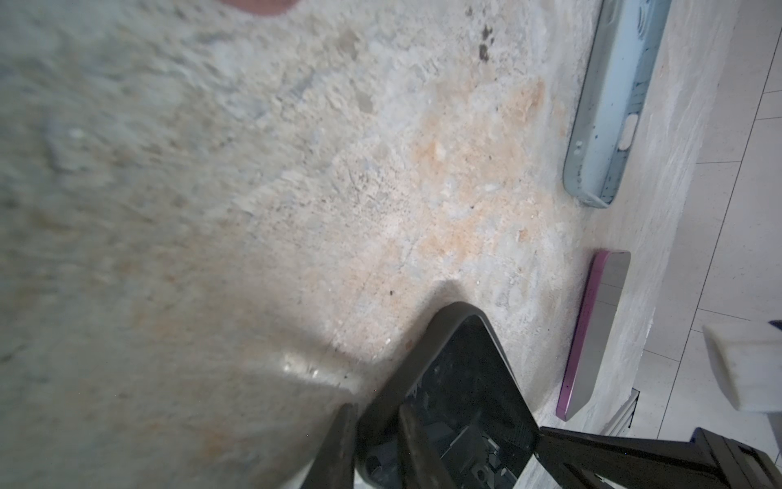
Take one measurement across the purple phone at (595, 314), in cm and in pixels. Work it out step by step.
Actual span ≈ 14.9 cm
Opposite edges: (566, 421), (614, 250)
Apparent span = √((614 − 566)² + (421 − 250)²) = 178 px
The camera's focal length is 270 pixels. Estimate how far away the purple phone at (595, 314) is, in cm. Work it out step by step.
Distance = focal length × actual span / apparent span = 270 × 14.9 / 178 = 22.6 cm
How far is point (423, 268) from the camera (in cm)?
10.5
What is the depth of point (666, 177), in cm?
33.4
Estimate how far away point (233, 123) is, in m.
0.060
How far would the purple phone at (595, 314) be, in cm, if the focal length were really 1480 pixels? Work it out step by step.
Distance = focal length × actual span / apparent span = 1480 × 14.9 / 178 = 123.9 cm
